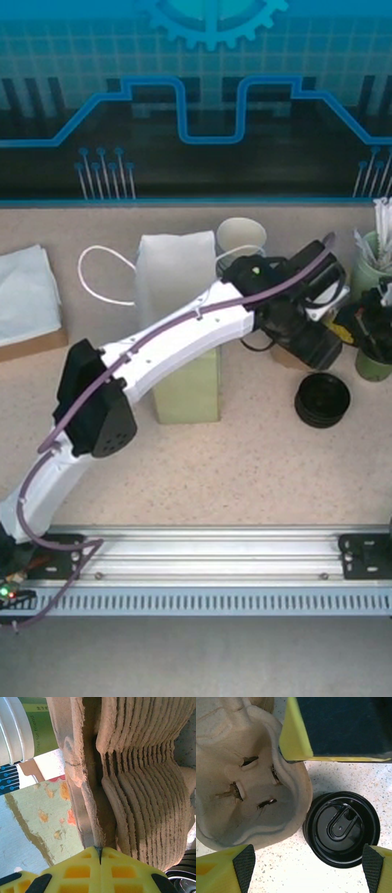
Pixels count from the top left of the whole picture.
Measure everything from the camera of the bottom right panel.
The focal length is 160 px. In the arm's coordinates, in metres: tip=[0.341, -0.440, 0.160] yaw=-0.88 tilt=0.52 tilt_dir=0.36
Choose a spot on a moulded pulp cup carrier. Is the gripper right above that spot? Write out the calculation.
Moulded pulp cup carrier: at (245, 778)
Where the gripper would land: (291, 819)
Offset right in the picture ≈ -0.052 m
Offset up in the picture ≈ 0.051 m
Picture right, in the arm's axes = (cos(yaw), sin(yaw)) = (cos(-0.88), sin(-0.88)) = (0.637, -0.771)
Picture up, in the arm's axes = (-sin(yaw), cos(yaw)) = (0.771, 0.637)
Move = offset right * picture right + offset up * picture up = -0.052 * (0.637, -0.771) + 0.051 * (0.771, 0.637) = (0.006, 0.073) m
Goal = tip + move = (0.341, -0.440) + (0.006, 0.073) = (0.347, -0.367) m
Length of the move = sqrt(0.006^2 + 0.073^2) = 0.073 m
Lined up (within 0.02 m)? 0.073 >= 0.02, so no
